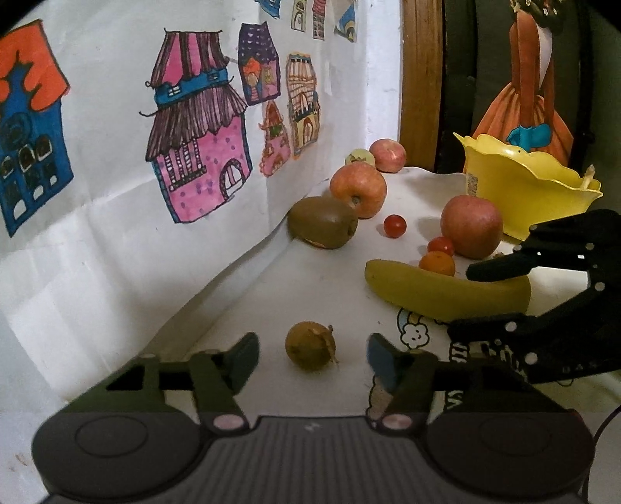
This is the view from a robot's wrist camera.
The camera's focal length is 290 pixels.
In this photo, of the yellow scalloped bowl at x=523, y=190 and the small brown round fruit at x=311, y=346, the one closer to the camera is the small brown round fruit.
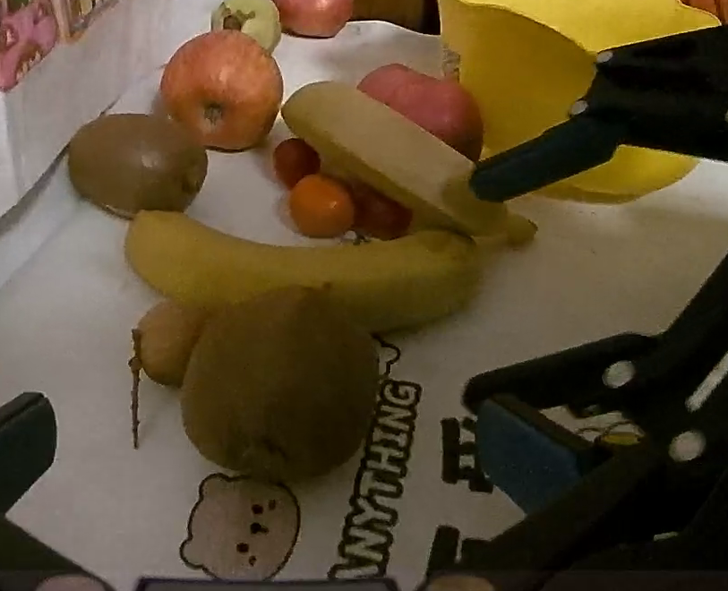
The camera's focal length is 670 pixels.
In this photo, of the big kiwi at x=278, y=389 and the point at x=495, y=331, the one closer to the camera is the big kiwi at x=278, y=389.
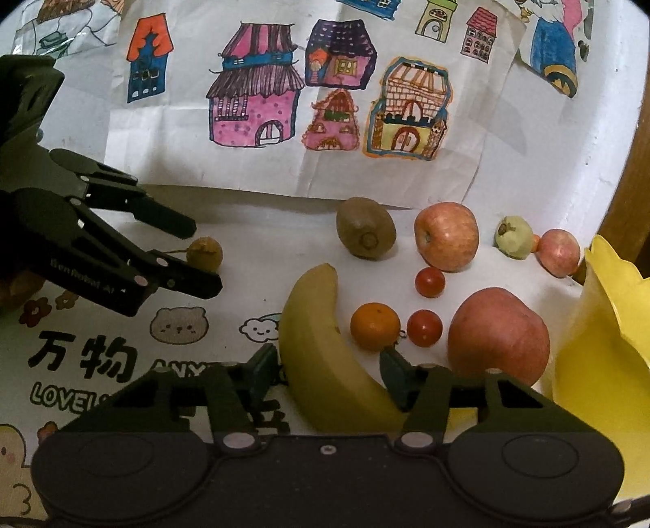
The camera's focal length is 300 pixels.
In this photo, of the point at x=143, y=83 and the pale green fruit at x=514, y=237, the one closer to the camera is the point at x=143, y=83.
